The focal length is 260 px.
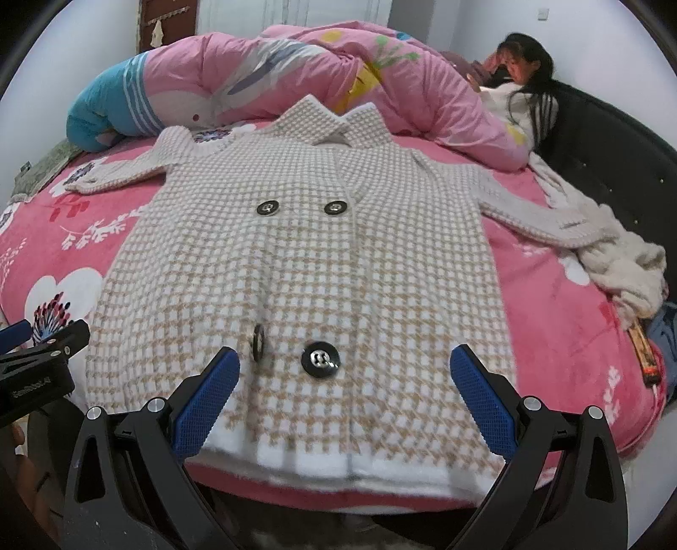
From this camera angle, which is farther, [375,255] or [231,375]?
[375,255]

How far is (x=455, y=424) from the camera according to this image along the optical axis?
0.517 feet

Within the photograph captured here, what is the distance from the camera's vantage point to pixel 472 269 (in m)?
0.258

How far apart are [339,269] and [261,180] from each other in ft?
0.597

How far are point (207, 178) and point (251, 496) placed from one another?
36.6cm

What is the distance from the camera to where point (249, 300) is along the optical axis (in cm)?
18.0

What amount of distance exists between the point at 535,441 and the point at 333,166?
0.398 m

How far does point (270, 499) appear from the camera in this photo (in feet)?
0.445

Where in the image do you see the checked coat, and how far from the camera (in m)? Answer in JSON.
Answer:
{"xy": [296, 254], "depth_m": 0.237}

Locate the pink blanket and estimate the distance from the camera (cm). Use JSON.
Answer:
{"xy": [563, 305], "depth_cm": 26.3}

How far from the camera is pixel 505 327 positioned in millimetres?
214

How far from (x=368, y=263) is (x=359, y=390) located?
122 millimetres

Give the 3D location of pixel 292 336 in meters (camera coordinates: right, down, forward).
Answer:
(-0.037, 0.039, 0.183)

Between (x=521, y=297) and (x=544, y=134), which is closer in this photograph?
(x=521, y=297)

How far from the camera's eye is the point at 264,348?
0.174 metres

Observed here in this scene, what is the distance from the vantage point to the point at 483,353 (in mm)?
195

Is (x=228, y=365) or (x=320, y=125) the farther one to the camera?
(x=320, y=125)

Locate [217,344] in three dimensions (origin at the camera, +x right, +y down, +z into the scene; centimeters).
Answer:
(-8.3, 4.1, 15.4)

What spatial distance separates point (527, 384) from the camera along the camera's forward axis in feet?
0.611
